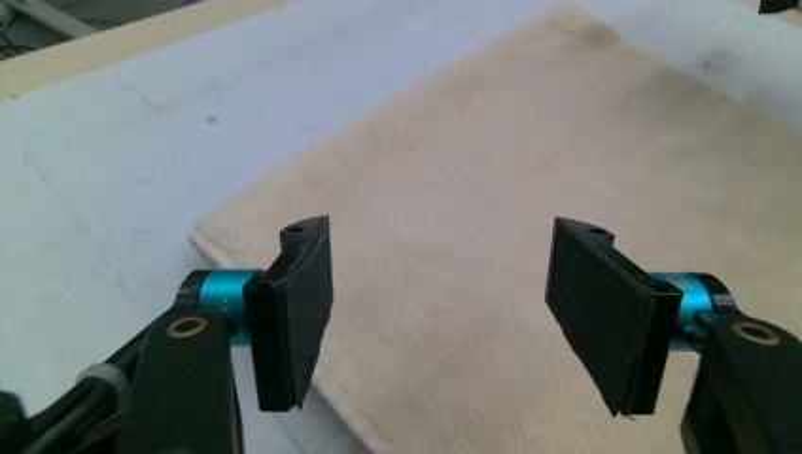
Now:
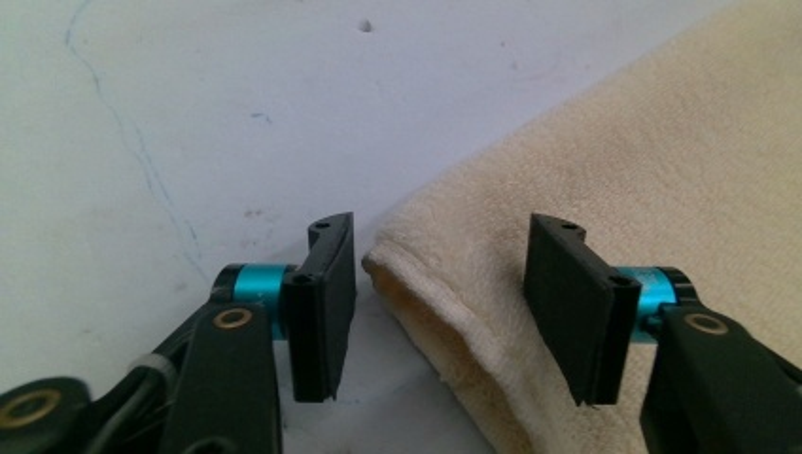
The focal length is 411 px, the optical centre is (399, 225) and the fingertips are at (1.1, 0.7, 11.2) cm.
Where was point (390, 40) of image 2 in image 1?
[226, 126]
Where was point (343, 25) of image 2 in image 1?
[196, 121]
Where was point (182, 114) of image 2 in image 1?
[95, 186]
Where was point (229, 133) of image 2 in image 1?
[124, 192]
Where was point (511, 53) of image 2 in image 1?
[303, 121]
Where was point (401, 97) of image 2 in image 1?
[229, 158]
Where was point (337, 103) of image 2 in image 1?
[189, 166]
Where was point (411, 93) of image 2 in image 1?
[236, 155]
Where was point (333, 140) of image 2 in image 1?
[186, 187]
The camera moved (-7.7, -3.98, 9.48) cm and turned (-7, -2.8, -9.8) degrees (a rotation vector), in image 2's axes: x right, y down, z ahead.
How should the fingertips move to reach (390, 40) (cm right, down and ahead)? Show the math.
Match in image 1: (226, 126)
Lens distortion: small
With the camera's turn undone = (226, 126) rotated by (7, 2.8, 9.8) degrees = (266, 46)
Parallax in x = 266 - 390 = -124 px
Pixels from centre = 266 - 399 = -133 px
Depth = (focal length * move right - pixels from centre * move ahead) / parallax = (411 * (-7.7) - (-133) * 9.48) / (-124) = (-3164.7 - (-1260.84)) / (-124) = -1903.86 / (-124) = 15.4 cm
Right of the camera = (x - centre x) * depth / focal length = (390 - 399) * 15.4 / 411 = -0.3 cm
Down from the camera = (y - centre y) * depth / focal length = (40 - 225) * 15.4 / 411 = -6.9 cm
Offset = (right, down, depth) - fingertips = (-0.3, -6.9, 15.4) - (1.1, 0.7, 11.2) = (-1.4, -7.6, 4.2) cm
If I closed now, would that point be between the fingertips? no
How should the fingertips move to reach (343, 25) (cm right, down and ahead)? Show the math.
Match in image 1: (196, 121)
Lens distortion: small
With the camera's turn undone = (196, 121) rotated by (7, 2.8, 9.8) degrees = (237, 36)
Parallax in x = 237 - 343 = -106 px
Pixels from centre = 237 - 399 = -162 px
Depth = (focal length * move right - pixels from centre * move ahead) / parallax = (411 * (-7.7) - (-162) * 9.48) / (-106) = (-3164.7 - (-1535.76)) / (-106) = -1628.94 / (-106) = 15.4 cm
Right of the camera = (x - centre x) * depth / focal length = (343 - 399) * 15.4 / 411 = -2.1 cm
Down from the camera = (y - centre y) * depth / focal length = (25 - 225) * 15.4 / 411 = -7.5 cm
Offset = (right, down, depth) - fingertips = (-2.1, -7.5, 15.4) - (1.1, 0.7, 11.2) = (-3.2, -8.2, 4.2) cm
If I closed now, would that point be between the fingertips? no
